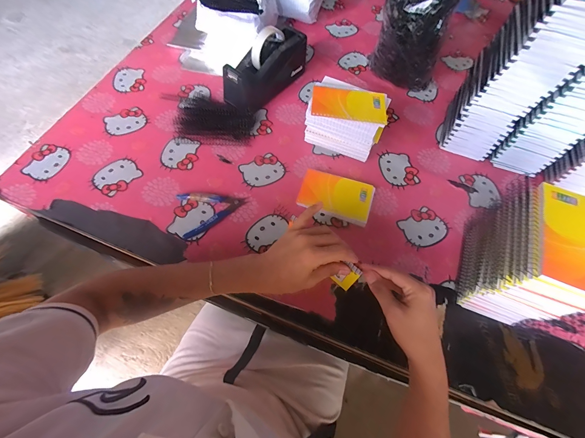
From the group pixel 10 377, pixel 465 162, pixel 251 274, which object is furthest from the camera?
pixel 465 162

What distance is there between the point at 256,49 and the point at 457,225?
532 millimetres

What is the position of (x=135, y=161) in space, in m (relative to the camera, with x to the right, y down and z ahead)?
(-0.311, -0.115, 0.552)

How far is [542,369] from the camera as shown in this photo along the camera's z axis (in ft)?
1.362

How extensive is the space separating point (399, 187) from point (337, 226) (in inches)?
6.12

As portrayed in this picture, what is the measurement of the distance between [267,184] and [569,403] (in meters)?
0.574

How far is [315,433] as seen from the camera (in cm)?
48.3

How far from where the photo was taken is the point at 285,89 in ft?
2.156

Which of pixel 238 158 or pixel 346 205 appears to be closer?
pixel 346 205

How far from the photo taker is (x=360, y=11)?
32.49 inches

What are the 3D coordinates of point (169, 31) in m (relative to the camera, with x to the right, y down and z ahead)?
(-0.330, -0.503, 0.749)

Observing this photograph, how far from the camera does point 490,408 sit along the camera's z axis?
41.0 cm

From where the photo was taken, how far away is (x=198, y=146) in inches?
22.52

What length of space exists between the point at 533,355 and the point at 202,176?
62.6cm

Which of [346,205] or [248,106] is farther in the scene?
[248,106]

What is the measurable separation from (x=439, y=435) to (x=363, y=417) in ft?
3.138

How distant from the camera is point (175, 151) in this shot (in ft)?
1.849

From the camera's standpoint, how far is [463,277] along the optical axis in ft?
1.467

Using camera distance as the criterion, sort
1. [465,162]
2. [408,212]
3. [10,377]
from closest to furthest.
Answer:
[10,377], [408,212], [465,162]

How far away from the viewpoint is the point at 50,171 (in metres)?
0.532

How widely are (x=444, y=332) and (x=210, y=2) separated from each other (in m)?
0.864

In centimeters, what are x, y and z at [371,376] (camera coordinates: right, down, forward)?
(32.6, 65.2, 115.5)

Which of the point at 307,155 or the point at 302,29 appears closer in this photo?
the point at 307,155
